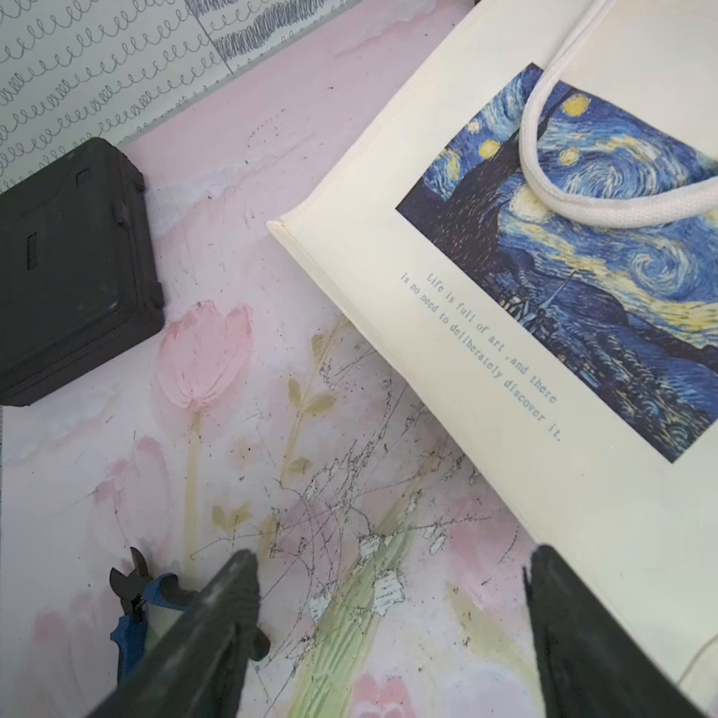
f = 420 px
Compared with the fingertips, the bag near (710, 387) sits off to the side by 0.13 m to the right.
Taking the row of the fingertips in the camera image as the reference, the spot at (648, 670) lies below it.
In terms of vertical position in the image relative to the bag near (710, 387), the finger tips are further down.
